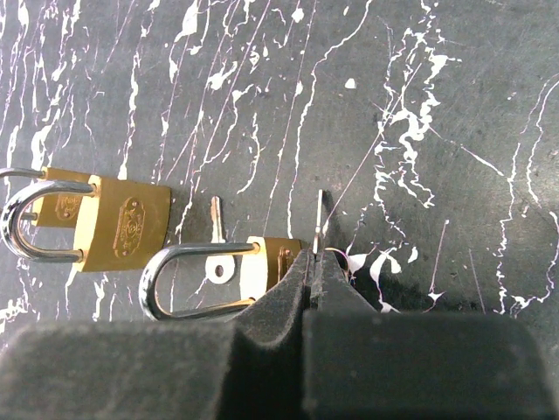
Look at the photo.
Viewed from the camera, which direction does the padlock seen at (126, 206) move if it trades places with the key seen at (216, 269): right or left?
right
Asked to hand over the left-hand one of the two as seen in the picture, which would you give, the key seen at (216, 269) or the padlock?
the padlock
